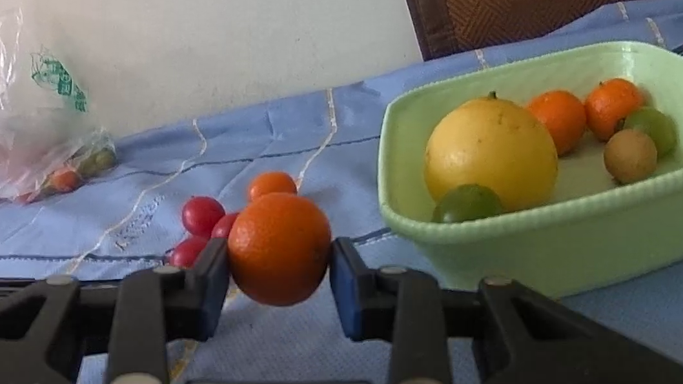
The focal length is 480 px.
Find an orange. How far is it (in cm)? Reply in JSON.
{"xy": [279, 244], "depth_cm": 13.5}
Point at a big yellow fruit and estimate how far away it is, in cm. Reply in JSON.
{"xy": [490, 142], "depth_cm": 18.9}
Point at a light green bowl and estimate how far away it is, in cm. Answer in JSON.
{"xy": [598, 232], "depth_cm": 13.3}
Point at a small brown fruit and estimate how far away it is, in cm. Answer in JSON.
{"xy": [630, 153], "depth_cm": 18.5}
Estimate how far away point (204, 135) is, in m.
0.55
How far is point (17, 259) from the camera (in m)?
0.38
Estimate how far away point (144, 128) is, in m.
0.61
